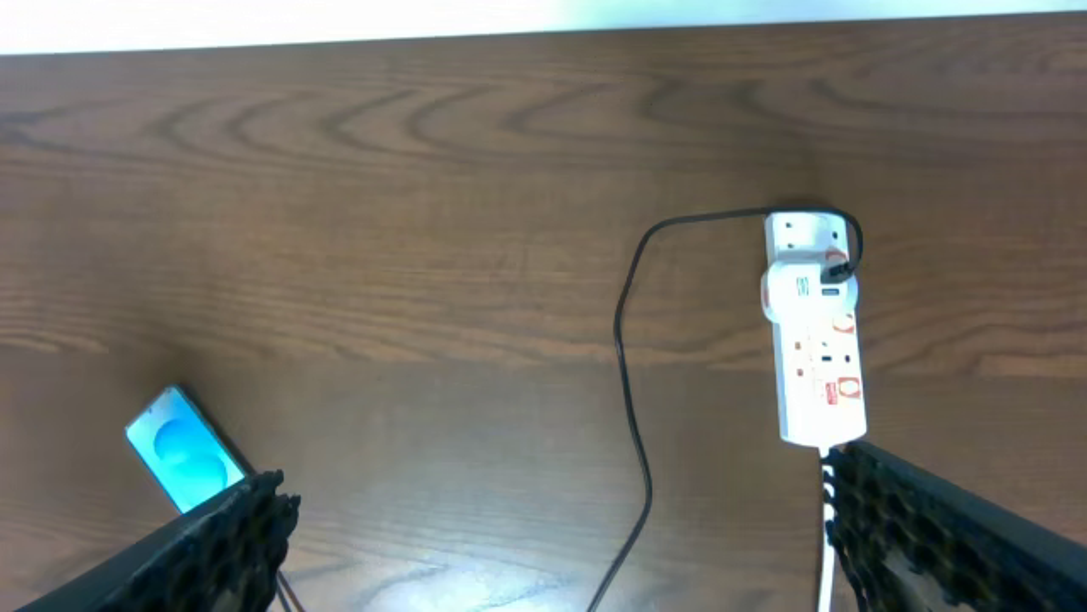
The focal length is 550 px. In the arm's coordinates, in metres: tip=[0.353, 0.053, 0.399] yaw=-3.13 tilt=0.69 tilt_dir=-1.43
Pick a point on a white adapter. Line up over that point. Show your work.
White adapter: pixel (809, 305)
Spot straight below the gripper: (587, 460)
Offset right in the picture ≈ 0.178 m
Offset up in the picture ≈ 0.122 m
Picture right, in the arm's axes = (cos(yaw), sin(yaw)) = (cos(-3.13), sin(-3.13)) = (-1.000, -0.012)
Picture up, in the arm's axes = (-sin(yaw), cos(yaw)) = (0.012, -1.000)
Move = offset right × picture right + offset up × picture up = 0.178 × (-1.000, -0.012) + 0.122 × (0.012, -1.000) = (-0.177, -0.124) m
Target = tip + move = (0.353, 0.053) + (-0.177, -0.124) = (0.176, -0.071) m
Length of the move = √((-0.177)² + (-0.124)²) = 0.216 m
Lined up before the move (within 0.02 m)? 0.216 ≥ 0.02, so no
